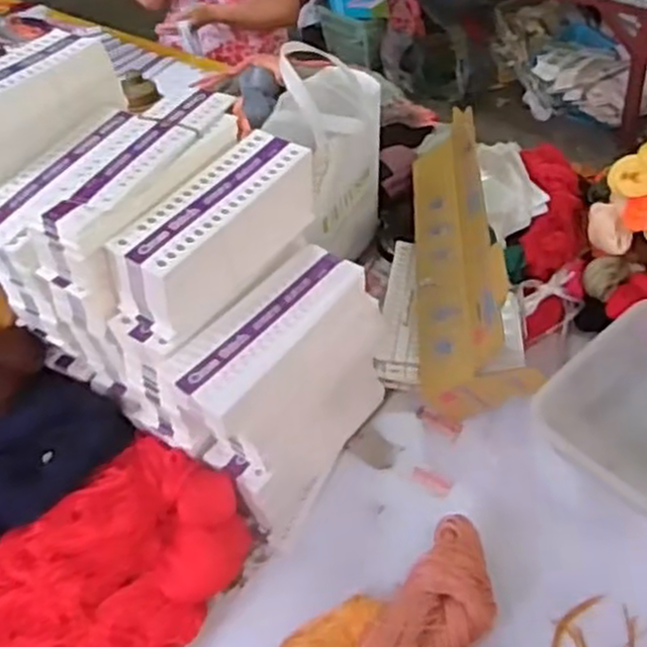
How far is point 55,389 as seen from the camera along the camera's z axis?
3.390 ft

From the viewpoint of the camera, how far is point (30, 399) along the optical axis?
1.005 metres

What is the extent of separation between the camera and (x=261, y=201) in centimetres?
87.2

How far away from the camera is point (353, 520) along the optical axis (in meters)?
0.985

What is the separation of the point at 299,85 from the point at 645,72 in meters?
1.928

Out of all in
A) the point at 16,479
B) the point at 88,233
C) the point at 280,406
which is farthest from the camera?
the point at 16,479

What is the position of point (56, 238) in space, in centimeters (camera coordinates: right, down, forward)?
(-27.1, -9.2, 82.2)

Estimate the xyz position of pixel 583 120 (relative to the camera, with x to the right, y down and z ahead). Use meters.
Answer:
(0.957, -0.751, 2.691)

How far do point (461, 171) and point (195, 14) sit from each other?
1038 millimetres

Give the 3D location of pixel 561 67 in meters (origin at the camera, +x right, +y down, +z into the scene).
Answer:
(0.862, -0.929, 2.637)

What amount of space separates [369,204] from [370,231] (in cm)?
5.0

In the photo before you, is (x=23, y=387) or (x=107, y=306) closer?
(x=107, y=306)

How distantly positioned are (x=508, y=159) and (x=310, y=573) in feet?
2.360

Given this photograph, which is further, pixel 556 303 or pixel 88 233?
pixel 556 303

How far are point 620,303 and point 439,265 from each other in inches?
10.40

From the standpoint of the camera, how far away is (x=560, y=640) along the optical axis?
86.0 cm

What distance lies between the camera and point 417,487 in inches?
39.70

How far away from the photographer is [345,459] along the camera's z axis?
1033 millimetres

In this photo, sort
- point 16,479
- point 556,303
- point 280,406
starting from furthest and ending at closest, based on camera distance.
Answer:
point 556,303
point 16,479
point 280,406

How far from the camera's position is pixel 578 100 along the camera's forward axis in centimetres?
264.5

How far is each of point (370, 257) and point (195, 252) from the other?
1.678 feet

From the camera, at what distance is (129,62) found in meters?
1.845

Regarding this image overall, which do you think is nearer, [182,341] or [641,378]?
[182,341]
